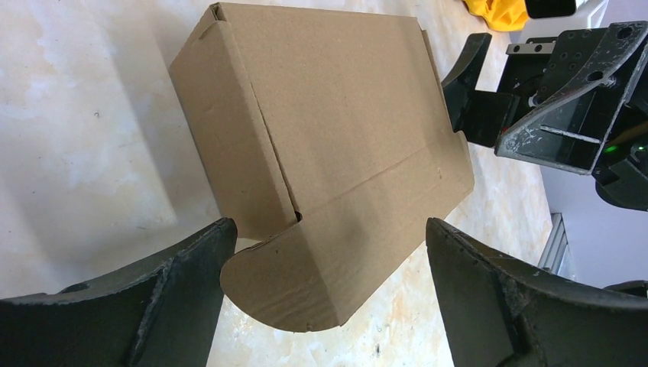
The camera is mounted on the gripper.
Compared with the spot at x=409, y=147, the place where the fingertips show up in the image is lower.
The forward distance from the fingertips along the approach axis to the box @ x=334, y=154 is 0.027 metres.
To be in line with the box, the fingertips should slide 0.002 metres to the right.
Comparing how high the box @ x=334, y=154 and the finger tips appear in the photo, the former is higher.
